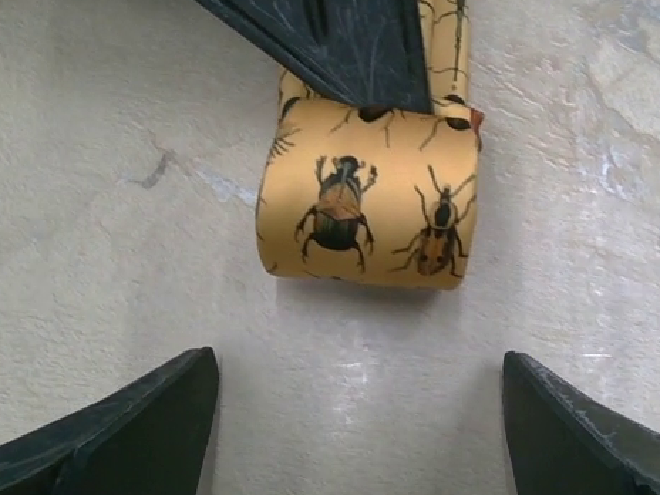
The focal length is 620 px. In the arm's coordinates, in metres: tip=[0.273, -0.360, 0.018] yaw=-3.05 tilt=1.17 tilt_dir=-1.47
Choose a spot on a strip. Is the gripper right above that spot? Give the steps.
Strip: pixel (364, 212)
Spot straight below the gripper: (359, 371)
Gap right in the picture ~ 0.003 m
Gap up in the picture ~ 0.027 m
Picture right, in the arm's axes = (cos(yaw), sin(yaw)) = (cos(-3.05), sin(-3.05)) = (-0.996, -0.091)
Picture up, in the arm's axes = (-sin(yaw), cos(yaw)) = (0.091, -0.996)
Move = gap right * picture right + gap up * picture up = 0.003 * (-0.996, -0.091) + 0.027 * (0.091, -0.996) = (-0.001, -0.027) m
New position = tip + move = (0.273, -0.360) + (-0.001, -0.027) = (0.272, -0.387) m
Length of the move = sqrt((-0.001)**2 + (-0.027)**2) = 0.027 m
Lined up (within 0.02 m)? 0.027 >= 0.02, so no
